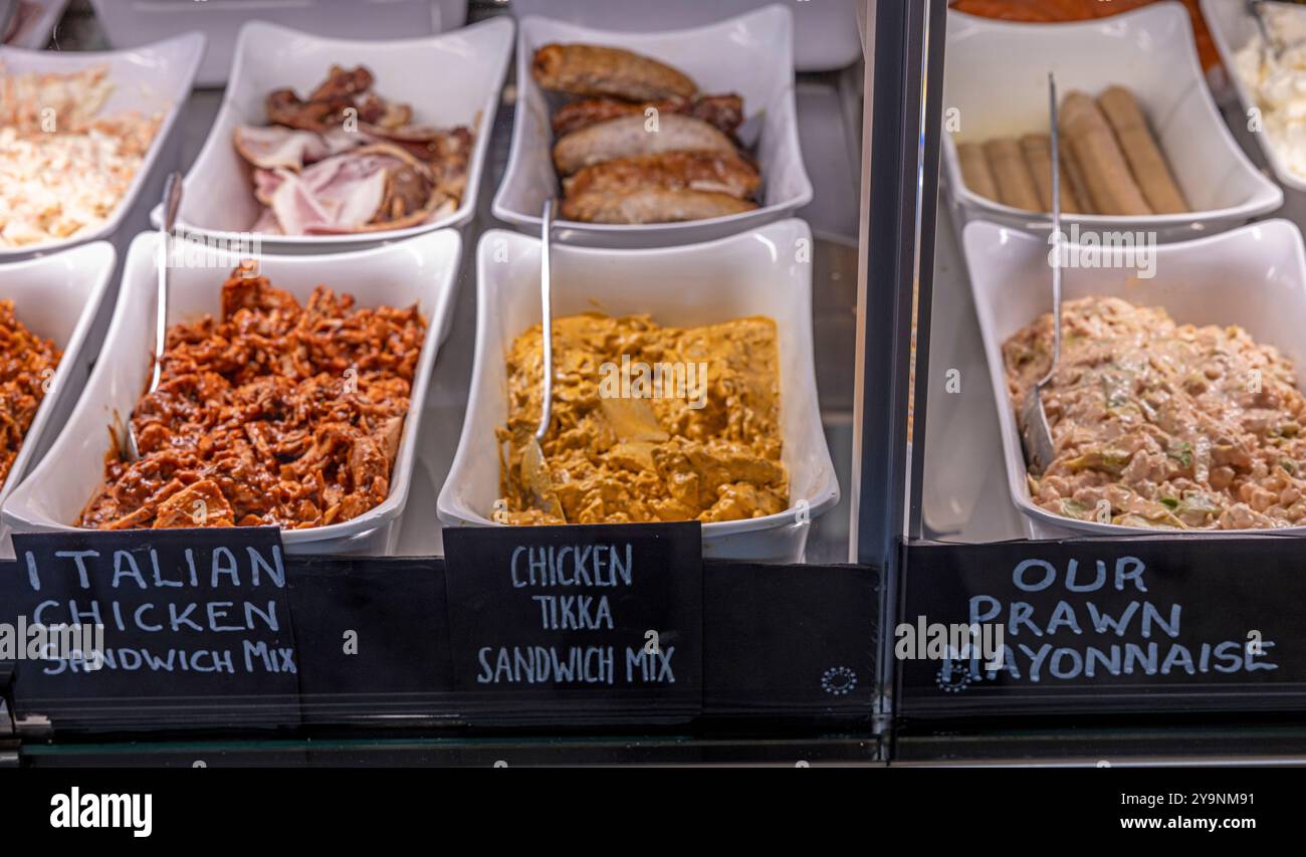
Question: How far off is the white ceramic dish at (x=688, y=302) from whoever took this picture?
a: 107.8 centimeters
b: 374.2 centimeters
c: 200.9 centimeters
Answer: a

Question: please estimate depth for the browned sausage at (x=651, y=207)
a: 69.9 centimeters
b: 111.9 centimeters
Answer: b

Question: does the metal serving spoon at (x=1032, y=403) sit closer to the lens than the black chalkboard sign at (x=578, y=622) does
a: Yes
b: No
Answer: b

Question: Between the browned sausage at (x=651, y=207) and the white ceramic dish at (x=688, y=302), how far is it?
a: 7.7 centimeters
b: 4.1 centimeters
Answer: a

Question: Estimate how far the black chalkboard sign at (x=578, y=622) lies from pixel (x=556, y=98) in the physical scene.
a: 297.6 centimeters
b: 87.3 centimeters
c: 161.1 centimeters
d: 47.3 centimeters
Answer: d

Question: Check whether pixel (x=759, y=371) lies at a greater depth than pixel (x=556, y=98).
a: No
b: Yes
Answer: a

